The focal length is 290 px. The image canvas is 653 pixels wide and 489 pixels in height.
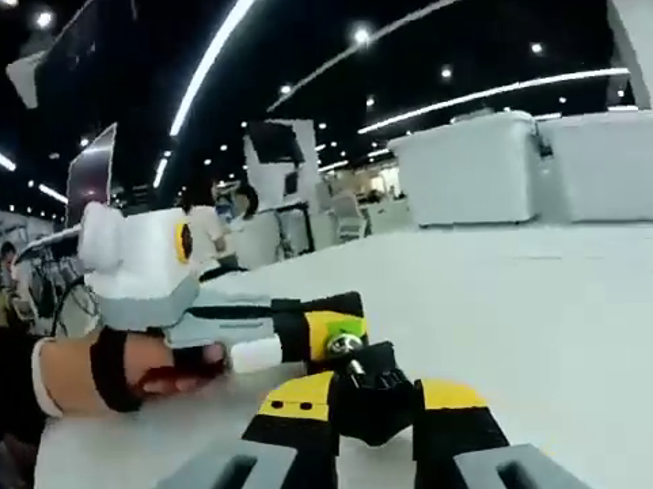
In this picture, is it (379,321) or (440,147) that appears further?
(440,147)

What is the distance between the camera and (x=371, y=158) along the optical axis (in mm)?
4780

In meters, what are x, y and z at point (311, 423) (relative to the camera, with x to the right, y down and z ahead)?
(-0.007, 0.052, 0.073)

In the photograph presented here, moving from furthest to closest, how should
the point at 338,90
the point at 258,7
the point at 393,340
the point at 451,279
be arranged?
the point at 338,90 → the point at 258,7 → the point at 451,279 → the point at 393,340

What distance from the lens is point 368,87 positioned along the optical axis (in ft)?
13.740

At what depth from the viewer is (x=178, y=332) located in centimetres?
14.1

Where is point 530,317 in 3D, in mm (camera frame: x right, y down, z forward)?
(165, 63, 186)

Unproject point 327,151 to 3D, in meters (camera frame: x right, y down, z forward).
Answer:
(-0.009, -1.667, 4.961)

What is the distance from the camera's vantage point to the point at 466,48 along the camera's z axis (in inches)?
116.80

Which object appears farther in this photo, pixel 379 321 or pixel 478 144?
pixel 478 144

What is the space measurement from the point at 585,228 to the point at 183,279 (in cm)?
64.2

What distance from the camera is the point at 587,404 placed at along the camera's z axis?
0.081 metres

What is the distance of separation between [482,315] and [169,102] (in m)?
4.223

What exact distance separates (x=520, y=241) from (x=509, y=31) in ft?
12.929

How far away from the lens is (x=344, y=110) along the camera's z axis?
184.75 inches

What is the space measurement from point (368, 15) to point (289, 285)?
10.895 ft

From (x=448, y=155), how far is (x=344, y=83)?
13.483ft

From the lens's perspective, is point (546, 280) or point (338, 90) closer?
point (546, 280)

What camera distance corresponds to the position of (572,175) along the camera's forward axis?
446mm

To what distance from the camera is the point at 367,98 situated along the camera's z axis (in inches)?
176.50

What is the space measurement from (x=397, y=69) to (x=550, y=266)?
14.507ft

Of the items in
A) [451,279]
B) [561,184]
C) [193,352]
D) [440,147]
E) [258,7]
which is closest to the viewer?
[193,352]

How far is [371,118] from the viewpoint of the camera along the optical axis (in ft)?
15.441
